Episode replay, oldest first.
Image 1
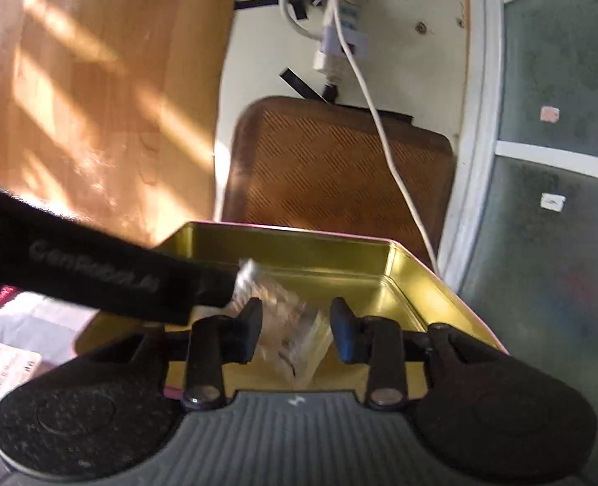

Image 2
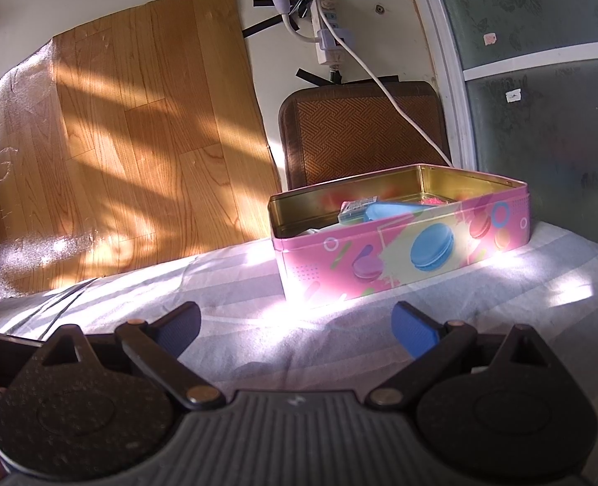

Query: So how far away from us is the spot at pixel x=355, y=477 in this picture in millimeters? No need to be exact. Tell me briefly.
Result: Roughly 37 mm from the viewpoint.
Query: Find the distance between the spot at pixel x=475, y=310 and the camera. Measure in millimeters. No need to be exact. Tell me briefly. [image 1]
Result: Roughly 452 mm.
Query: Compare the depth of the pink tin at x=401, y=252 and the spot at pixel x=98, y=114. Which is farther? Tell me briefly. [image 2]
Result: Probably the spot at pixel x=98, y=114.
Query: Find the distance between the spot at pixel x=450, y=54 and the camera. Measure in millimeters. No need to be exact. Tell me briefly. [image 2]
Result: That's 519 mm.
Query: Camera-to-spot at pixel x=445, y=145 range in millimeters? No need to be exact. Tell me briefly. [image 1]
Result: It's roughly 469 mm from the lens.
